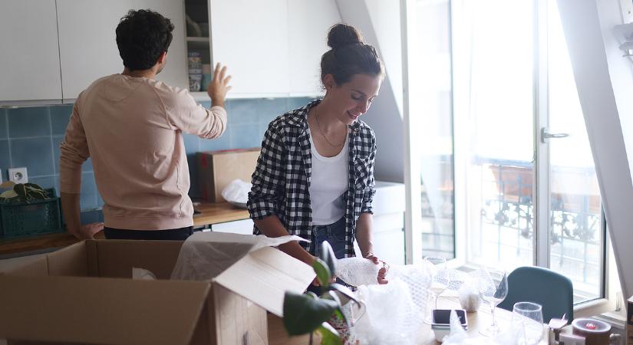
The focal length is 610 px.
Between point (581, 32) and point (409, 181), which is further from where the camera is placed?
point (409, 181)

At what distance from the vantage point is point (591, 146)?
273 centimetres

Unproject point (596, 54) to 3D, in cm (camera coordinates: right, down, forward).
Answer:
(114, -48, 246)

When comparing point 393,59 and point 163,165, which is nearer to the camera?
point 163,165

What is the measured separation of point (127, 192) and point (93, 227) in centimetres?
71

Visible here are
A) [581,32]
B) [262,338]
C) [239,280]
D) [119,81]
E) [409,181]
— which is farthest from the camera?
[409,181]

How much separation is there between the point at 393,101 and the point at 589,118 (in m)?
1.24

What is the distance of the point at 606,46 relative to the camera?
243 cm

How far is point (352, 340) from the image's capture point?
136cm

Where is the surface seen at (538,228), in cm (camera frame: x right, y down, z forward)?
(114, 29, 312)

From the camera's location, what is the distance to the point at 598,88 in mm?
2533

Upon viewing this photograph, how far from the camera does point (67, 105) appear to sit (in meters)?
3.09

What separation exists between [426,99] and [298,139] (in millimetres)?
1890

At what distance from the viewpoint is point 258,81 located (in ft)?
10.8

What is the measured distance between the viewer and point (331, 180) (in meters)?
1.93

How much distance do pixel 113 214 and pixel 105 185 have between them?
102 mm

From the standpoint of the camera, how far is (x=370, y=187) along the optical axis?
2012mm

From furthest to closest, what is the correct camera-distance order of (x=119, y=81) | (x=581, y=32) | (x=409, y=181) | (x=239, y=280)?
1. (x=409, y=181)
2. (x=581, y=32)
3. (x=119, y=81)
4. (x=239, y=280)

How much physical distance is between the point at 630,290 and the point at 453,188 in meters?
1.19

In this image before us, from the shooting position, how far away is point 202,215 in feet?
9.91

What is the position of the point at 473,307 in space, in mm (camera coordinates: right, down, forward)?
(437, 376, 1693)

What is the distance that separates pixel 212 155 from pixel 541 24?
1824mm
